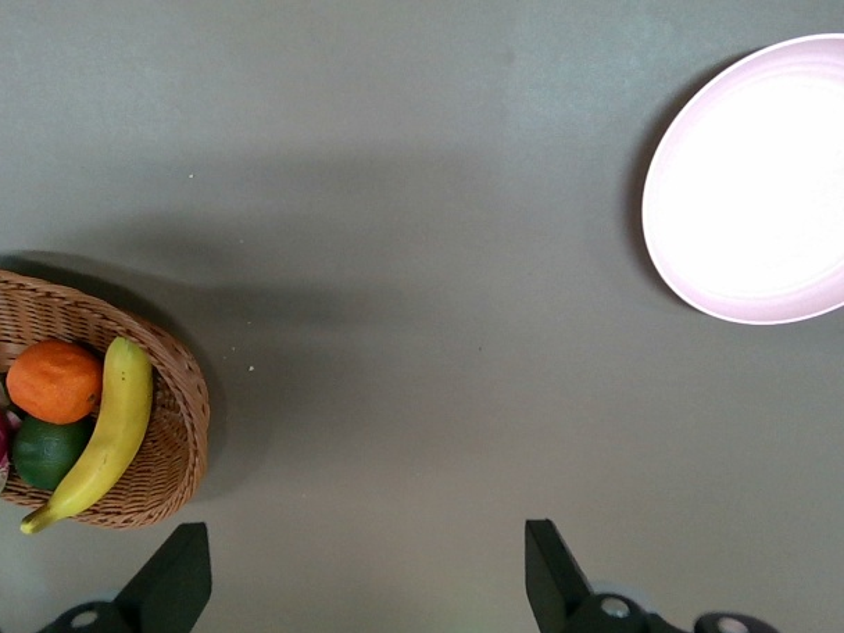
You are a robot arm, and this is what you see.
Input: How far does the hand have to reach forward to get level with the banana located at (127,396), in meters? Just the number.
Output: 0.312
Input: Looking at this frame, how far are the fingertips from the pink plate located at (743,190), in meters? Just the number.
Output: 0.385
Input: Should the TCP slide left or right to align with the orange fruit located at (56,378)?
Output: left
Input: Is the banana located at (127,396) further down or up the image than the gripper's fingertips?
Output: up
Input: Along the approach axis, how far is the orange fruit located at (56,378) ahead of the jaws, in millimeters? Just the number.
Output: 294
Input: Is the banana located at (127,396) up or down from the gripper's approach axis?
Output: down
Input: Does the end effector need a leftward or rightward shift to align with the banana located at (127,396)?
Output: left
